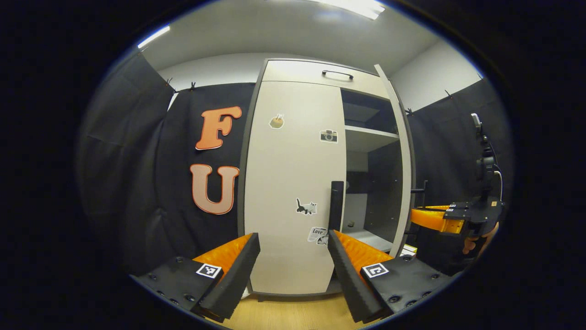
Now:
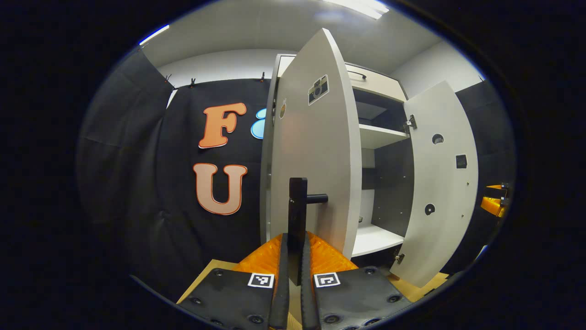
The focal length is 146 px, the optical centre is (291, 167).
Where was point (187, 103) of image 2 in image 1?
[186, 106]
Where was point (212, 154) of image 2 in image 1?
[207, 155]
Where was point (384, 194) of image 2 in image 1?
[376, 199]
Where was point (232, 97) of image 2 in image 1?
[229, 101]
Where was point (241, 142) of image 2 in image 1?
[235, 145]
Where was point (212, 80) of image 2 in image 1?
[211, 84]
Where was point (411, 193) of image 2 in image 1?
[397, 196]
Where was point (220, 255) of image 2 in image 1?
hidden
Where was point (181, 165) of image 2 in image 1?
[179, 165]
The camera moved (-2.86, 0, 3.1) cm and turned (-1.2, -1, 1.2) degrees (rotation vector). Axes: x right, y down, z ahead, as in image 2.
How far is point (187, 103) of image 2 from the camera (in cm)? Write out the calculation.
In image 1: (186, 106)
Lens distortion: too large to triangulate
Estimated depth ≈ 68.9 cm
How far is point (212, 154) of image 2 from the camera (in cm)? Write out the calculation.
In image 1: (207, 155)
Lens distortion: too large to triangulate
Estimated depth ≈ 70.8 cm
